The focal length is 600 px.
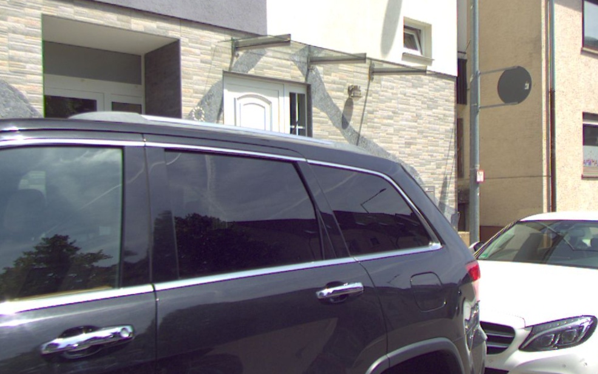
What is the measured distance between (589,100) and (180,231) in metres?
13.7

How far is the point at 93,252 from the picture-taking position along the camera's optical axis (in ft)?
10.6

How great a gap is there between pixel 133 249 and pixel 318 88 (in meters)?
5.21

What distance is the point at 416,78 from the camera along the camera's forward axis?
9581 millimetres

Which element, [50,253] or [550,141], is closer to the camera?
[50,253]

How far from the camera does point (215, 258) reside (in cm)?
308

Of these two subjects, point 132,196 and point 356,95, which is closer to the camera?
point 132,196

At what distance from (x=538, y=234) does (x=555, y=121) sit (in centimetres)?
684

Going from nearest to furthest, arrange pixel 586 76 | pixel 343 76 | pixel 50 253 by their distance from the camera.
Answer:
pixel 50 253 < pixel 343 76 < pixel 586 76

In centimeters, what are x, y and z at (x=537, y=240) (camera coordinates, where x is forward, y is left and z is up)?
(648, -256, -55)

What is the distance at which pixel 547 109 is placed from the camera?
41.2 feet

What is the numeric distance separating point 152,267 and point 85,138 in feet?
5.62

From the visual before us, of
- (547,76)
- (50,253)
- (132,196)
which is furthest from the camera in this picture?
(547,76)

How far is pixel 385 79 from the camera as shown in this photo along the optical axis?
29.7 ft

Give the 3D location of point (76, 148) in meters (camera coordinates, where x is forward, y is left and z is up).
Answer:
(1.79, 0.66, 0.11)

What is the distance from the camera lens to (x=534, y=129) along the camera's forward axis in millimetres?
12678

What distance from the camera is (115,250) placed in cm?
330

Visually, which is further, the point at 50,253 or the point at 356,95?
the point at 356,95

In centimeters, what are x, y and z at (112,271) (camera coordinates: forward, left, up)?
(333, 104, -46)

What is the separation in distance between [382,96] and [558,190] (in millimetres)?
5752

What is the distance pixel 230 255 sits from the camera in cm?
303

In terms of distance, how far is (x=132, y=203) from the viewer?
1.82 metres

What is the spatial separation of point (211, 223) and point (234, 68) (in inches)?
216
